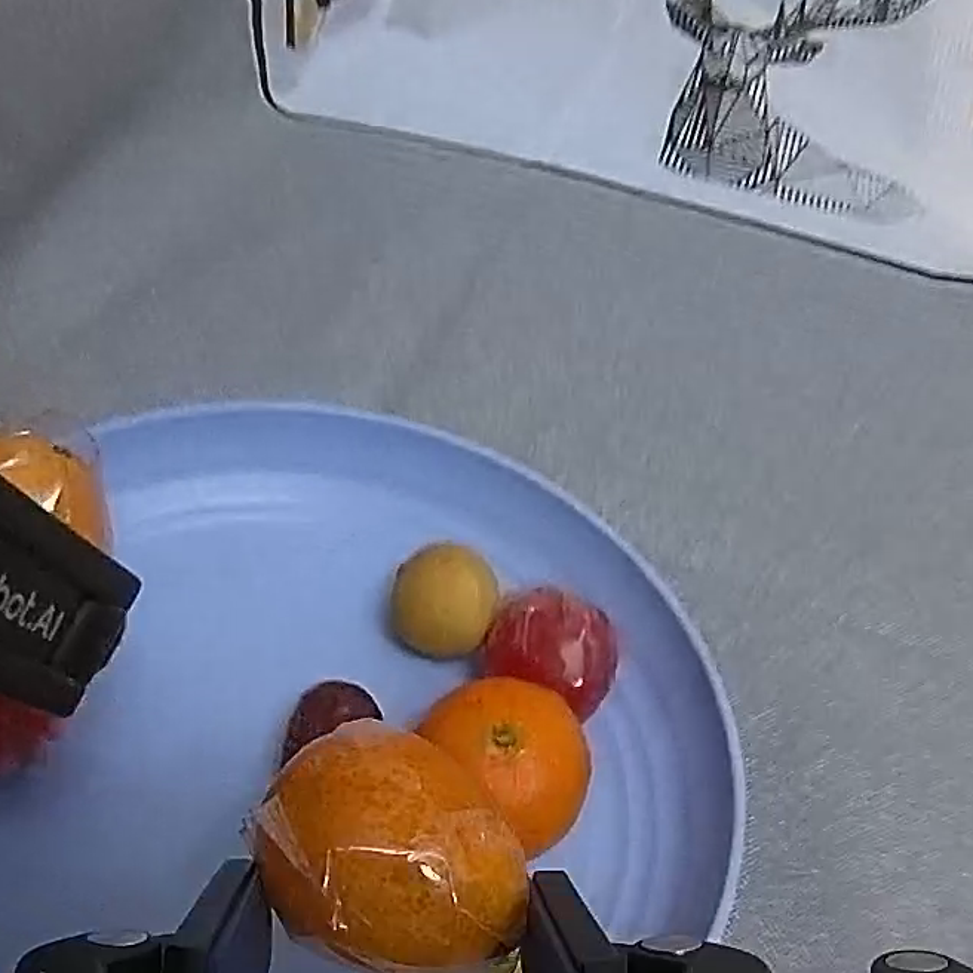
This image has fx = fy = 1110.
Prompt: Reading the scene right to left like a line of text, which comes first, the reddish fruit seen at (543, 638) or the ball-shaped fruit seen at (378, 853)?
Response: The reddish fruit.

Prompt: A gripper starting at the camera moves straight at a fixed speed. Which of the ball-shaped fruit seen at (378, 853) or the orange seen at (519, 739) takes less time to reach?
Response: The ball-shaped fruit.

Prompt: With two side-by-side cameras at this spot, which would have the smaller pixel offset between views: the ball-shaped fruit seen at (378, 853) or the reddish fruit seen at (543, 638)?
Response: The reddish fruit.

